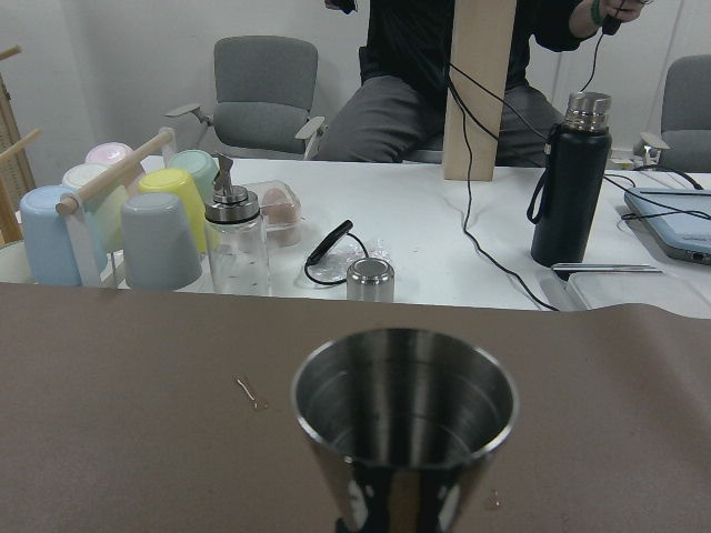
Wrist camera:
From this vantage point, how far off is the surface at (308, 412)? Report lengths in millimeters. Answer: Maybe 181 mm.
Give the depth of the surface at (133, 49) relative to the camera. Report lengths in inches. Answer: Around 84.1 in.
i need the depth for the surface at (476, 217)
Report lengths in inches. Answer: Roughly 34.0 in from the viewpoint.
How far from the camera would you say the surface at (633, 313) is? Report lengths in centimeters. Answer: 42.1 cm or so.
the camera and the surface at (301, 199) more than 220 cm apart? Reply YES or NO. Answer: NO
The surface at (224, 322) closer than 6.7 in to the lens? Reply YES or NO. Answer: NO
